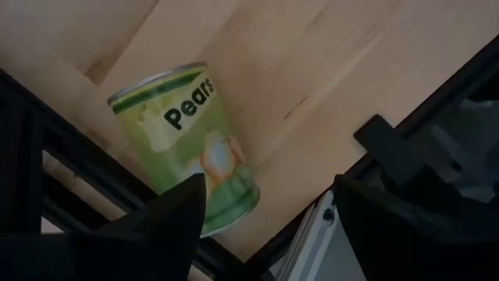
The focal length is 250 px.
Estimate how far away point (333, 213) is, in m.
0.20
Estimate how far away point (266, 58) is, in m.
0.19
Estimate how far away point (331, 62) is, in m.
0.19
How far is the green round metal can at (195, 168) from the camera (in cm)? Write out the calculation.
Real size ≈ 9.8 cm
Opposite edges: (153, 76), (223, 229)
Size in the image = √((223 − 153)² + (229 − 76)²) = 168 px
Distance = focal length × real size ÷ size in the image = 250 × 9.8 ÷ 168 = 14.6 cm
